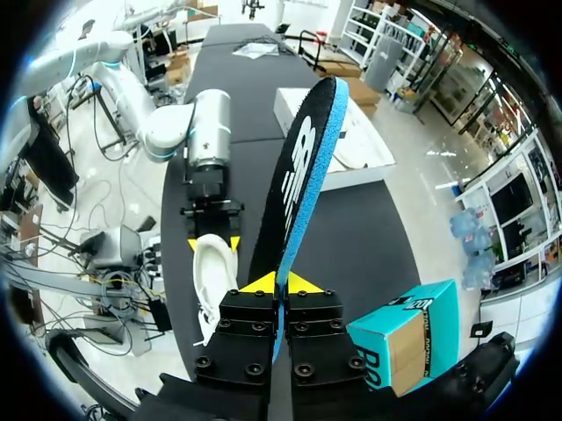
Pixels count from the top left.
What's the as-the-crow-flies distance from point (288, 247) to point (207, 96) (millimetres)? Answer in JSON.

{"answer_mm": 430}

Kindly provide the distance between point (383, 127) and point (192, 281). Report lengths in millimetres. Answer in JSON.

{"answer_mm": 2598}

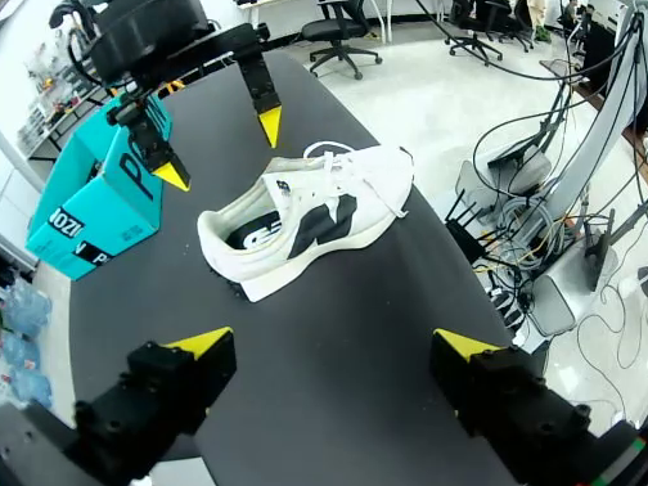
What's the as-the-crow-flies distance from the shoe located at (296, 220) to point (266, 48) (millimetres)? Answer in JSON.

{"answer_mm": 3362}

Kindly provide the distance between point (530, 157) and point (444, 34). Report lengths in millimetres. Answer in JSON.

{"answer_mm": 2819}

